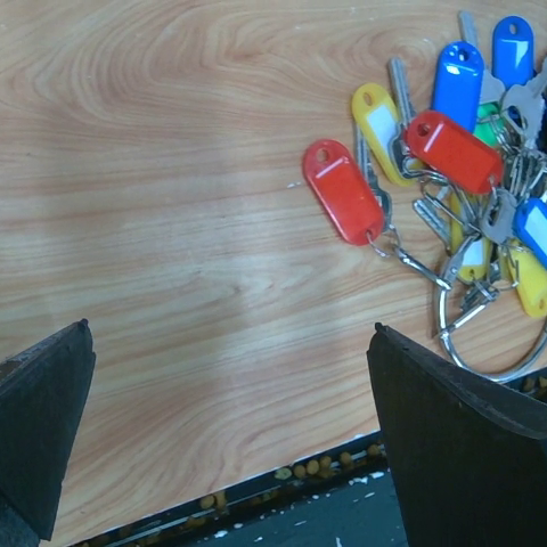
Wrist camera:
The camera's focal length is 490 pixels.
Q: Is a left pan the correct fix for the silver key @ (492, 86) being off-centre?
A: No.
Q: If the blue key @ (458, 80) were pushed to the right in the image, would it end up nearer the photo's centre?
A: No.
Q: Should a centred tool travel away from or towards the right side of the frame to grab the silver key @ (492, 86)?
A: Towards.
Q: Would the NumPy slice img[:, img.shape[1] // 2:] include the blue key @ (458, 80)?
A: Yes.
